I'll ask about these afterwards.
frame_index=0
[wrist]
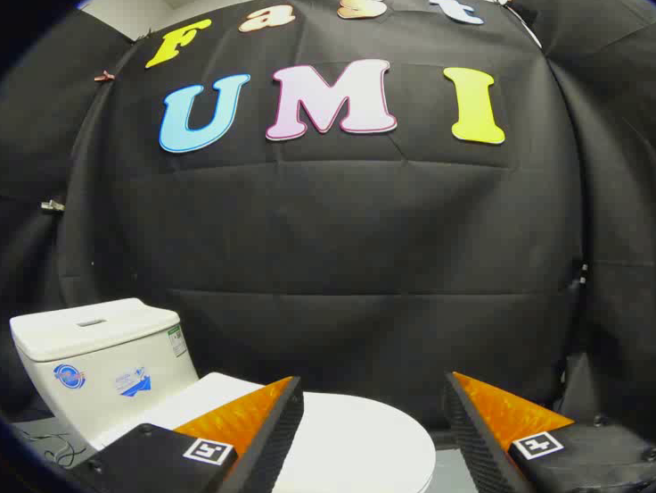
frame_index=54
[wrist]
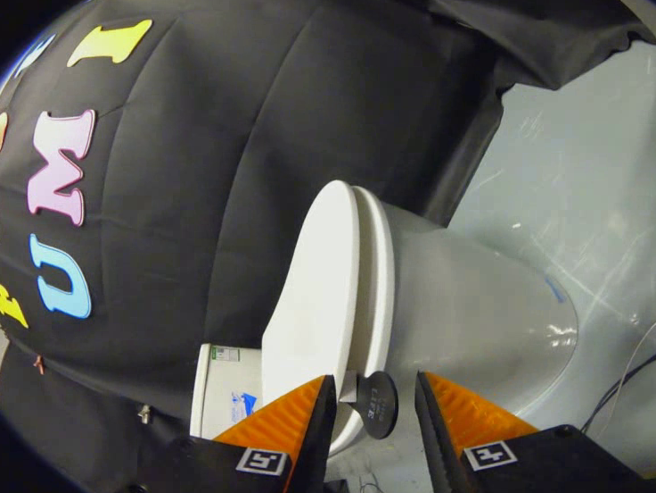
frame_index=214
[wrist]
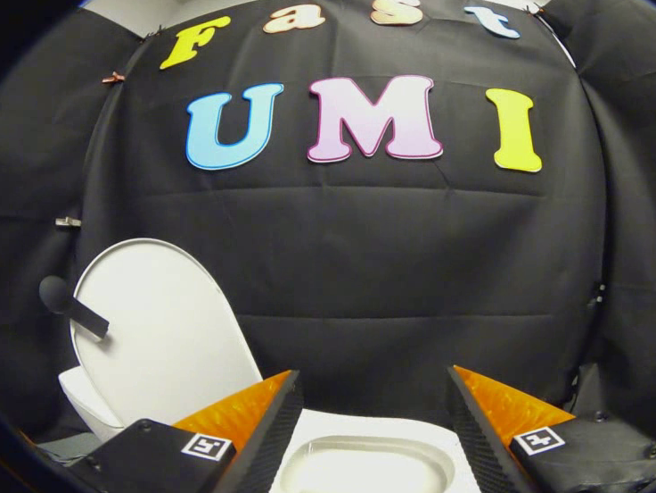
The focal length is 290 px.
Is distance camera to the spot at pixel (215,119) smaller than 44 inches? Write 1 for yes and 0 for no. 1
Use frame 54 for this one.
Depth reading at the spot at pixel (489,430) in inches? 2.8
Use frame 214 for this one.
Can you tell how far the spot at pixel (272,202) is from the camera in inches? 30.5
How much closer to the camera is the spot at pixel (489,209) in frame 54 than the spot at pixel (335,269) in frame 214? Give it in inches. 5.5
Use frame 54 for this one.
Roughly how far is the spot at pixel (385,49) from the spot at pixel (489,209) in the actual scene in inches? 20.6
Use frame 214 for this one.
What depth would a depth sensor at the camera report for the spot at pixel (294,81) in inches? 30.1
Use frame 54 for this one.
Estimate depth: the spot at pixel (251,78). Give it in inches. 21.5
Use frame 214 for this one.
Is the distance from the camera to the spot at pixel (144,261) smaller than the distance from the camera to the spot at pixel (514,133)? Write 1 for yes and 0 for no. 1
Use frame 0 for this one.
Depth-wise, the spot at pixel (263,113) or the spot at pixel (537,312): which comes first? spot at pixel (537,312)
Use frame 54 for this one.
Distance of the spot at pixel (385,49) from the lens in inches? 21.5
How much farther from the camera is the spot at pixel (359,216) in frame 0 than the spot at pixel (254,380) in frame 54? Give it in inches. 9.0
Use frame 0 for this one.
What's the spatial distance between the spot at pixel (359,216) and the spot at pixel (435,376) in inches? 20.8
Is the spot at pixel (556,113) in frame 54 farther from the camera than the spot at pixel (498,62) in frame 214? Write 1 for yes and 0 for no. 0
